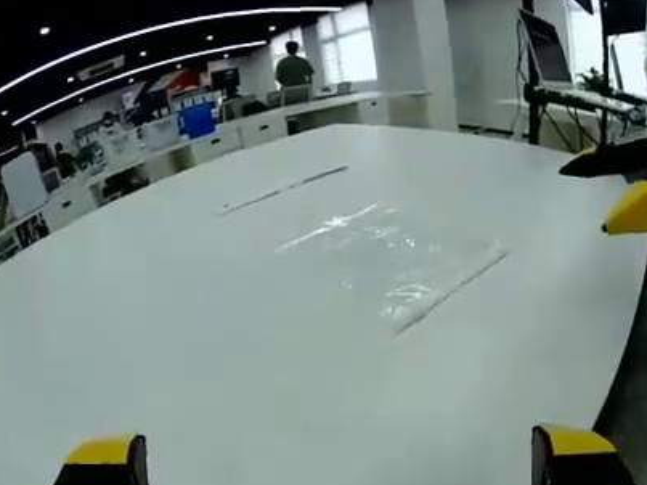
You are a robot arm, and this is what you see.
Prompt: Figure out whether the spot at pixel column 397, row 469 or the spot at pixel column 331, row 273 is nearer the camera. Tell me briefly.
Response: The spot at pixel column 397, row 469, I think.

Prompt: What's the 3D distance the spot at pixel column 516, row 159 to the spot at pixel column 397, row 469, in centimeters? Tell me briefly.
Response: Straight line: 69 centimetres.

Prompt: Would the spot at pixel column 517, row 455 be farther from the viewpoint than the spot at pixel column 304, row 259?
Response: nope

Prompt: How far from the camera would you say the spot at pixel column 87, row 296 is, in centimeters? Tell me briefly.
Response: 41 centimetres or so.

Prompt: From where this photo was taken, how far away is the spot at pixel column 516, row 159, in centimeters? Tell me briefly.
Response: The camera is 64 centimetres from the spot at pixel column 516, row 159.

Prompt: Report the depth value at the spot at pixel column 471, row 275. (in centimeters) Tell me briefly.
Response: 31 centimetres or so.

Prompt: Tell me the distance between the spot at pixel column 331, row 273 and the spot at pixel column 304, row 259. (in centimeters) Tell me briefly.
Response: That's roughly 5 centimetres.

